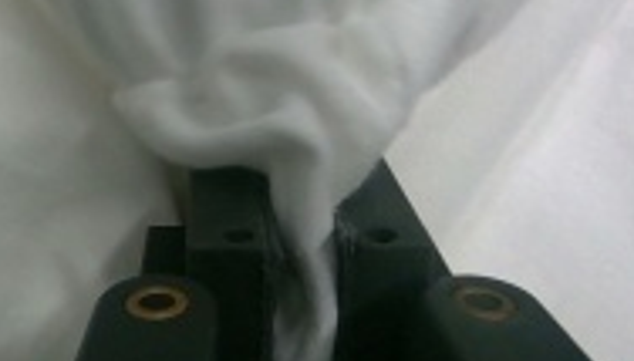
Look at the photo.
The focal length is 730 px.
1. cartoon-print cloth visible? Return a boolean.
False
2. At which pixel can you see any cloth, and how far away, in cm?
(x=288, y=123), 9.3 centimeters
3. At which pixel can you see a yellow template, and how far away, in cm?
Not in frame.
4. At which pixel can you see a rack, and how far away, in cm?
Not found.
